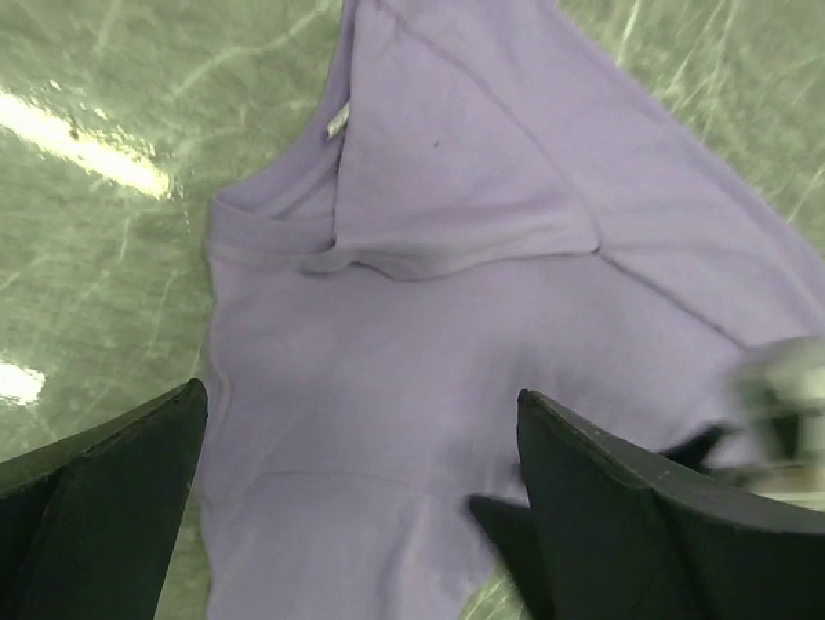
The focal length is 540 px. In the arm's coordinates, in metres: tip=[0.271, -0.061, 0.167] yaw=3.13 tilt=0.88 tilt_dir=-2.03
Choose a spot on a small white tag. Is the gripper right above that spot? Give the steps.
Small white tag: at (342, 118)
Where the gripper would land: (236, 337)
Error right in the picture: about 0.058 m
Error up in the picture: about 0.118 m
Picture right, in the arm's axes = (cos(yaw), sin(yaw)) = (cos(3.13), sin(3.13)) = (-1.000, 0.012)
Picture up, in the arm's axes = (-sin(yaw), cos(yaw)) = (-0.012, -1.000)
Move = error right * picture right + error up * picture up = 0.058 * (-1.000, 0.012) + 0.118 * (-0.012, -1.000) = (-0.059, -0.117) m
Target = tip + move = (0.271, -0.061) + (-0.059, -0.117) = (0.212, -0.178) m
Length of the move = sqrt((-0.059)^2 + (-0.117)^2) = 0.131 m
Lined up (within 0.02 m)? 0.131 >= 0.02, so no
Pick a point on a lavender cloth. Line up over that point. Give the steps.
Lavender cloth: at (511, 227)
Where the gripper would land: (236, 337)
Error right in the picture: about 0.177 m
Error up in the picture: about 0.065 m
Picture right, in the arm's axes = (cos(yaw), sin(yaw)) = (cos(3.13), sin(3.13)) = (-1.000, 0.012)
Picture up, in the arm's axes = (-sin(yaw), cos(yaw)) = (-0.012, -1.000)
Move = error right * picture right + error up * picture up = 0.177 * (-1.000, 0.012) + 0.065 * (-0.012, -1.000) = (-0.178, -0.063) m
Target = tip + move = (0.271, -0.061) + (-0.178, -0.063) = (0.093, -0.124) m
Length of the move = sqrt((-0.178)^2 + (-0.063)^2) = 0.189 m
Lined up before the move (within 0.02 m)? 0.189 >= 0.02, so no
